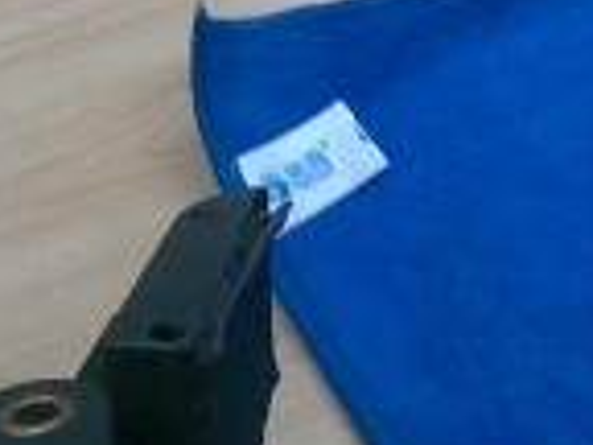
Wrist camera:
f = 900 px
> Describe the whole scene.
A blue cloth with a white label near its edge lies on a pale, wood-grained surface. A dark gripper reaches in from the lower left, with its tip at the label. The picture is rather blurry.
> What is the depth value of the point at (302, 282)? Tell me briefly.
About 20.4 cm from the camera.
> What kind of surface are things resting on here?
They are resting on a pale surface with a wood grain.
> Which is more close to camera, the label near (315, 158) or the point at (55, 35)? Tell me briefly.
Closer: the label near (315, 158)
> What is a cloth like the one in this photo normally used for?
A cloth like this is normally used for wiping, cleaning or drying things.
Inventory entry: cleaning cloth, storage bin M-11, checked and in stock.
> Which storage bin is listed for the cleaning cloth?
The cleaning cloth is listed in storage bin M-11.
